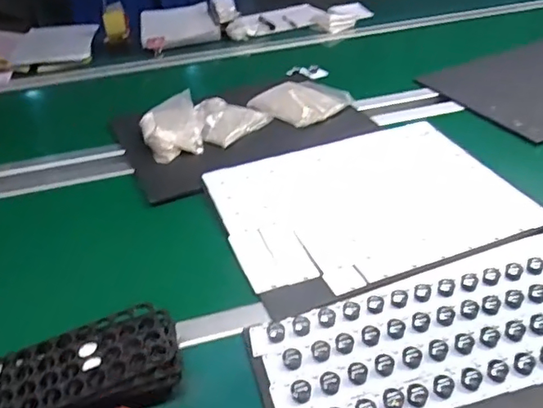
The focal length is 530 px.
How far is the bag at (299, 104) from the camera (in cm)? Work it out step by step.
Endpoints: (246, 103), (351, 103)
Physical size ≈ 22.9 cm
Apparent size = 351 - 246 = 105 px
Distance = focal length * physical size / apparent size = 530 * 22.9 / 105 = 115.6 cm
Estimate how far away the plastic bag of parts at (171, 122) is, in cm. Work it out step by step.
Endpoints: (175, 94), (197, 154)
Physical size ≈ 13.0 cm
Apparent size = sqrt((197 - 175)^2 + (154 - 94)^2) = 64 px
Distance = focal length * physical size / apparent size = 530 * 13.0 / 64 = 107.7 cm
